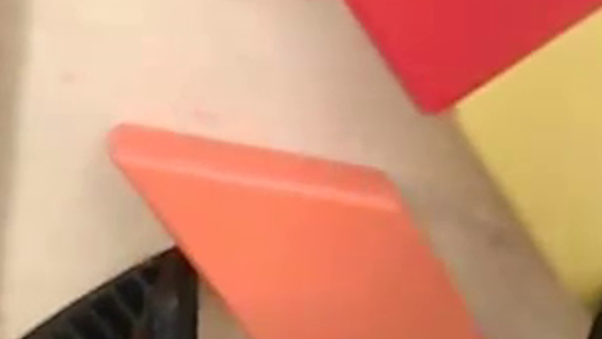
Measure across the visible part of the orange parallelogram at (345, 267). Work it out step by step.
True size ≈ 2.6 cm
Edges: (252, 338), (412, 217)
Size in pixels = √((412 − 252)² + (338 − 217)²) = 201 px
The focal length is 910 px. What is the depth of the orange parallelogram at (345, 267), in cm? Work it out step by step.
Distance = focal length × true size / size in pixels = 910 × 2.6 / 201 = 11.8 cm
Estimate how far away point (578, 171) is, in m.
0.113
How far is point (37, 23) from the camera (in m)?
0.104
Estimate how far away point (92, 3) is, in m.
0.104
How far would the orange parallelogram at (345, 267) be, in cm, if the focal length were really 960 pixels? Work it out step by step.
Distance = focal length × true size / size in pixels = 960 × 2.6 / 201 = 12.4 cm
